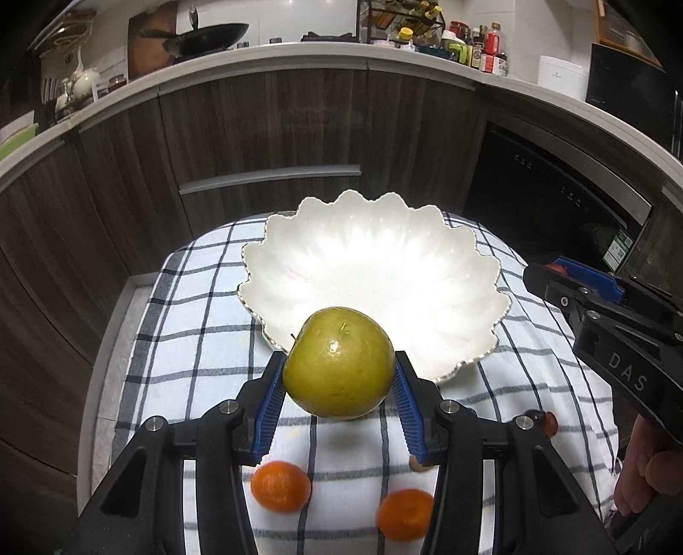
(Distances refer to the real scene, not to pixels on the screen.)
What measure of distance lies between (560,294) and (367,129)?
732 mm

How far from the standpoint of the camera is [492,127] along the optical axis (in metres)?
0.596

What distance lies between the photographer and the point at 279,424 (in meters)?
0.208

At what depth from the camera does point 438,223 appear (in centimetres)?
33.5

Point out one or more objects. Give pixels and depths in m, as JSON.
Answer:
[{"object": "green apple", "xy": [339, 362], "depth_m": 0.086}, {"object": "white scalloped bowl", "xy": [298, 265], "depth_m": 0.324}, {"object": "checked cloth", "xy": [205, 341], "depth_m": 0.259}]

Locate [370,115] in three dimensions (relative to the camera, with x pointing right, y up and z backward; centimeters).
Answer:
(9.2, 50.5, -62.8)

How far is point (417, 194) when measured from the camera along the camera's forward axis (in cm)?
85.0

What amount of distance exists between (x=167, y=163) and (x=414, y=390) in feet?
2.849

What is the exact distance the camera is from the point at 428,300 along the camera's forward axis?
1.007 feet

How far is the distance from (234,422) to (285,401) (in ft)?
0.558

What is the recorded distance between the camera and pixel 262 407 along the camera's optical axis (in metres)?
0.074

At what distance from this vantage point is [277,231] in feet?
1.017

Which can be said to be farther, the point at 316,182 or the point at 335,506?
the point at 316,182

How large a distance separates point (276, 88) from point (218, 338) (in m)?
0.649

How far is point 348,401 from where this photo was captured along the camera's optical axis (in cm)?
8.4

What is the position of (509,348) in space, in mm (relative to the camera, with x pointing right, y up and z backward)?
(203, -69, -259)

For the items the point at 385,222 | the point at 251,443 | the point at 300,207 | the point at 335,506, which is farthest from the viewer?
the point at 385,222
